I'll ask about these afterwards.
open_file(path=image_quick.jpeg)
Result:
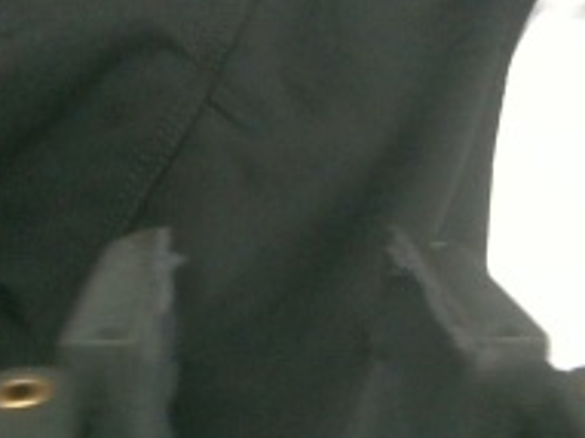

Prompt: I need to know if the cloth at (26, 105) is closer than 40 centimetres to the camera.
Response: Yes.

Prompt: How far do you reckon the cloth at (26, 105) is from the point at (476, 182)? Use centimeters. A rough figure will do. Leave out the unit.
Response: 14

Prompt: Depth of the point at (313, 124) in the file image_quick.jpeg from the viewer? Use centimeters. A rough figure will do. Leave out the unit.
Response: 19

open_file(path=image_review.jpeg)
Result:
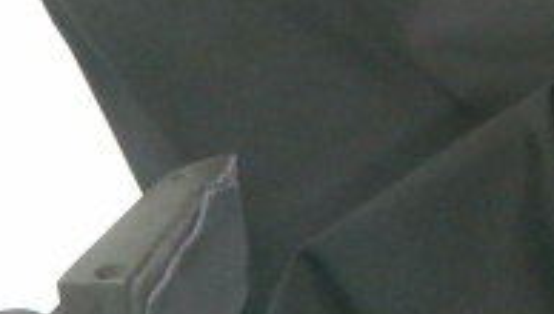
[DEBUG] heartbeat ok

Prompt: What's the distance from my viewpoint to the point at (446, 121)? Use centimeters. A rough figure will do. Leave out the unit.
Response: 17

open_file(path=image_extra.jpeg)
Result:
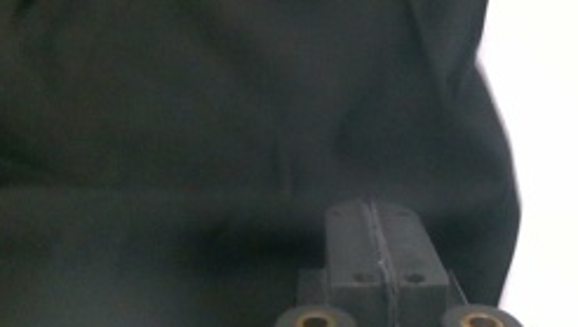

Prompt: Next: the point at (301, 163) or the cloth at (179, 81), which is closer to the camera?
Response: point at (301, 163)

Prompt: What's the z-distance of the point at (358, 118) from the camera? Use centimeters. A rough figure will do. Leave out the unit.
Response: 15

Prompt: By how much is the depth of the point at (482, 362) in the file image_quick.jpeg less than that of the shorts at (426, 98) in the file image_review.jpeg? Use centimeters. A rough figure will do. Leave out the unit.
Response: 10

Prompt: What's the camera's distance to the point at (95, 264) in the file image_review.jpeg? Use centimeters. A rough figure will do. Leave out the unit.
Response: 7

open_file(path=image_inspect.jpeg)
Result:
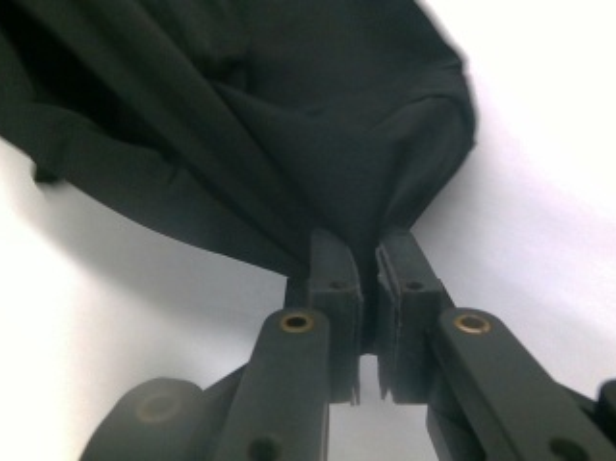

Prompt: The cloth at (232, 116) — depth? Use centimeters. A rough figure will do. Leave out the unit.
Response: 15

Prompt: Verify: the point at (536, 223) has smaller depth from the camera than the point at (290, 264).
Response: No.

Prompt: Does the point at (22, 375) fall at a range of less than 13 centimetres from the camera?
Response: No.

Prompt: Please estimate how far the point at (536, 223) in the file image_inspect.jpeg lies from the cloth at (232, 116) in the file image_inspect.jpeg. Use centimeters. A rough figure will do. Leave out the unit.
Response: 13

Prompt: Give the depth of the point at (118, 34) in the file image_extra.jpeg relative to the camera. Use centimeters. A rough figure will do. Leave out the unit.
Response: 18

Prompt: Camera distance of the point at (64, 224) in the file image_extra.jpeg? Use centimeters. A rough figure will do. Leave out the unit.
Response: 14

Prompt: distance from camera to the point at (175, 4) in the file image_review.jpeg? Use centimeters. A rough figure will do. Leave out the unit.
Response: 18

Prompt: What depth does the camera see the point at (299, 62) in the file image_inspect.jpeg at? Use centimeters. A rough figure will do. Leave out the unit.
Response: 19

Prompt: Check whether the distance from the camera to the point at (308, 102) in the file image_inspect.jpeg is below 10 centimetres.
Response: No.

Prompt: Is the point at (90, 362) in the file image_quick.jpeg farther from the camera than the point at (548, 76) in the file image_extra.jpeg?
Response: No.

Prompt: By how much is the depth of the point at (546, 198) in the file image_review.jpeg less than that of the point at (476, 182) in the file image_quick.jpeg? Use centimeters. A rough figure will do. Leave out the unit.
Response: 7

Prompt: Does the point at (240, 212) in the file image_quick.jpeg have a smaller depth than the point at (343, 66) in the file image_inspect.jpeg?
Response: Yes.

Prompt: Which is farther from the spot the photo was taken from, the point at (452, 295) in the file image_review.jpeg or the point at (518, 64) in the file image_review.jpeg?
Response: point at (518, 64) in the file image_review.jpeg

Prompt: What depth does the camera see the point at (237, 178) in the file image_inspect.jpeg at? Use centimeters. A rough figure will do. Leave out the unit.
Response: 15

